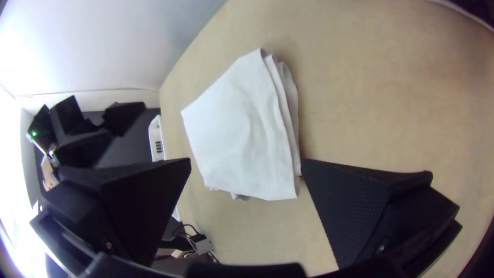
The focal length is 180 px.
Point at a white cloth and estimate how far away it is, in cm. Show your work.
Location: (241, 118)
Endpoints: (237, 59), (243, 194)
Size in pixels = sqrt((243 - 237)^2 + (194 - 59)^2) = 135 px
True size ≈ 21.6 cm
Depth = focal length * true size / size in pixels = 180 * 21.6 / 135 = 28.8 cm
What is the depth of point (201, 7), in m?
0.498
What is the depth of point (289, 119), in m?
0.230
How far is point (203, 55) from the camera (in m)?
0.444
